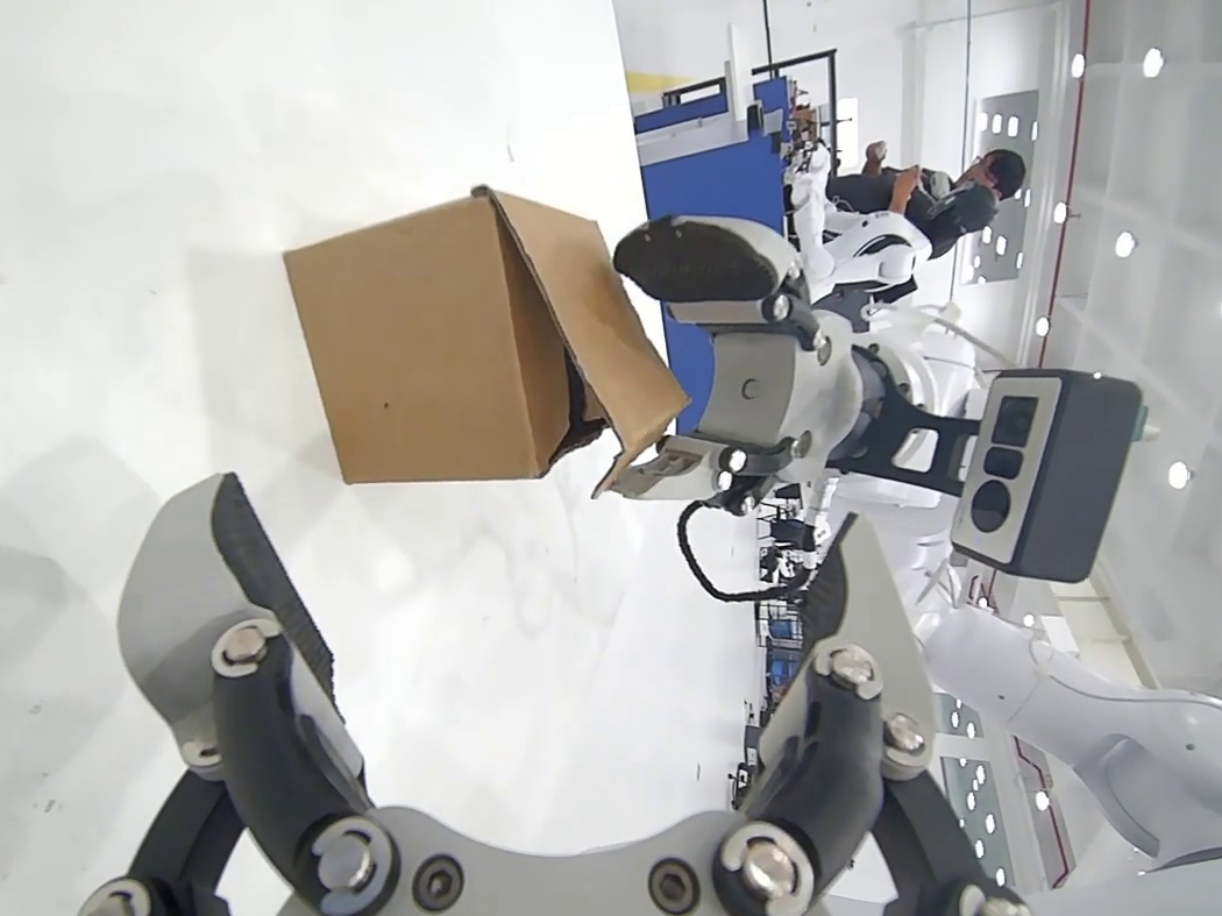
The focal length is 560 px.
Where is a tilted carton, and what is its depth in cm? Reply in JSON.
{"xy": [420, 357], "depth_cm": 17.4}
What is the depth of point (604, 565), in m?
0.460
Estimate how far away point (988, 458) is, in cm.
18.7
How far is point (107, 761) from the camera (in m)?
0.131
